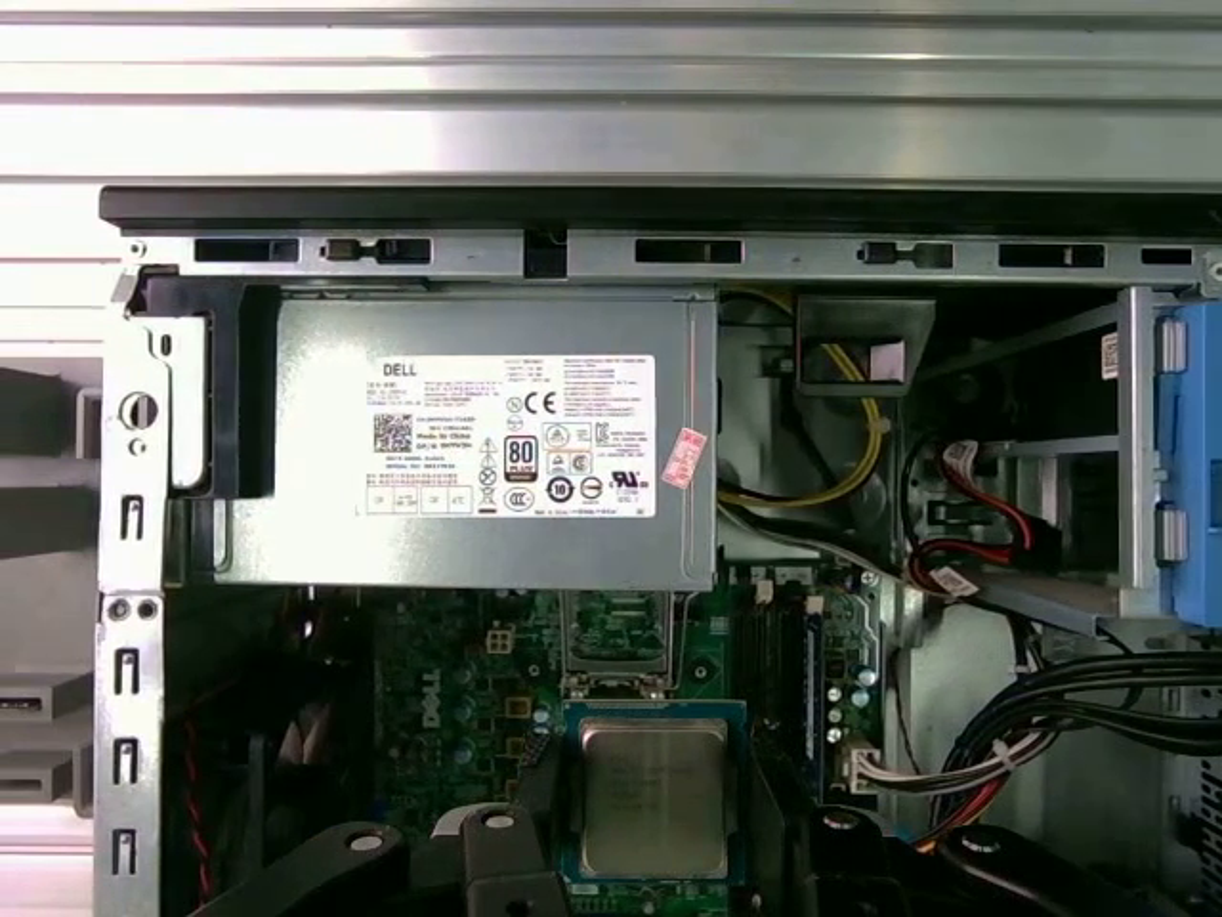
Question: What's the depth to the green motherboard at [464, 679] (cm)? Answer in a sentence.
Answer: From where the picture was taken, the green motherboard at [464, 679] is about 33.1 centimeters away.

